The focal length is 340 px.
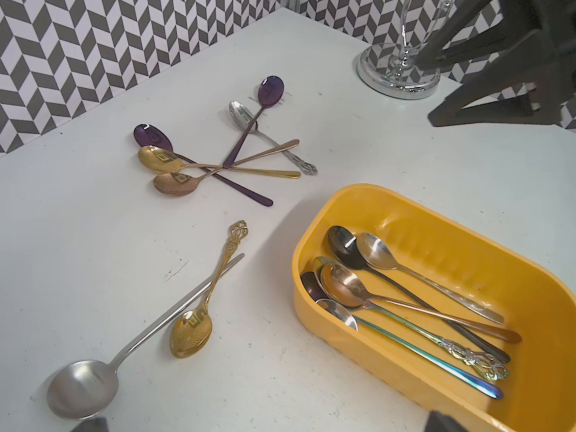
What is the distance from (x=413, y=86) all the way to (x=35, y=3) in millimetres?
568

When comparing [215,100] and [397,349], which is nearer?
[397,349]

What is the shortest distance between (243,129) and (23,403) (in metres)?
0.40

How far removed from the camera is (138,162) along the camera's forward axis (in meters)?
0.43

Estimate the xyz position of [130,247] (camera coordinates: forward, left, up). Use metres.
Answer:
(0.353, 0.176, -0.033)

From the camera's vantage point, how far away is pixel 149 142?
437mm

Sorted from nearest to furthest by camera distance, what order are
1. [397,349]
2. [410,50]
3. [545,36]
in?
[545,36] → [397,349] → [410,50]

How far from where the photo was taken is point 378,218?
388 millimetres

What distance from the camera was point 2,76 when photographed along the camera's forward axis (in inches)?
14.74

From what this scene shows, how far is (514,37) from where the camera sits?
0.787ft

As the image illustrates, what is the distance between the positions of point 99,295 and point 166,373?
104 millimetres

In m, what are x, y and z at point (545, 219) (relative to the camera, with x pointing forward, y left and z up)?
(0.485, -0.327, -0.005)

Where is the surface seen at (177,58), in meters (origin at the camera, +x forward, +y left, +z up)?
(0.600, 0.203, 0.268)

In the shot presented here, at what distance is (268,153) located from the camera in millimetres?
473

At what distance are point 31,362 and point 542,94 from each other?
43.3cm

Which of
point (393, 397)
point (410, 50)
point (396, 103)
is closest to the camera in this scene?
point (393, 397)

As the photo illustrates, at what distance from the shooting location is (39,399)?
253mm

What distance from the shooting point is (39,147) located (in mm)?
428

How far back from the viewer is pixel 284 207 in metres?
0.42

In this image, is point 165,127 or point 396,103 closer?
point 165,127

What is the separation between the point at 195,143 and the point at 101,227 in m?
0.18

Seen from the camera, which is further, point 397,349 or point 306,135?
point 306,135

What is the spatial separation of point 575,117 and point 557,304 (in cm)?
46.1
